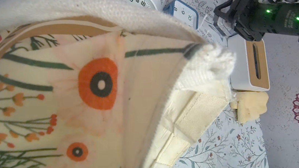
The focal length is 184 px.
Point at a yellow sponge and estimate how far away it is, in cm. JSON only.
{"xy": [250, 104], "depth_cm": 60.3}
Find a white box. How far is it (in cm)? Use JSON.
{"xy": [250, 67], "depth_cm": 59.6}
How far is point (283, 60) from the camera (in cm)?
67.1
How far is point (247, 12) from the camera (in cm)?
39.4
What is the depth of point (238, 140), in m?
0.574
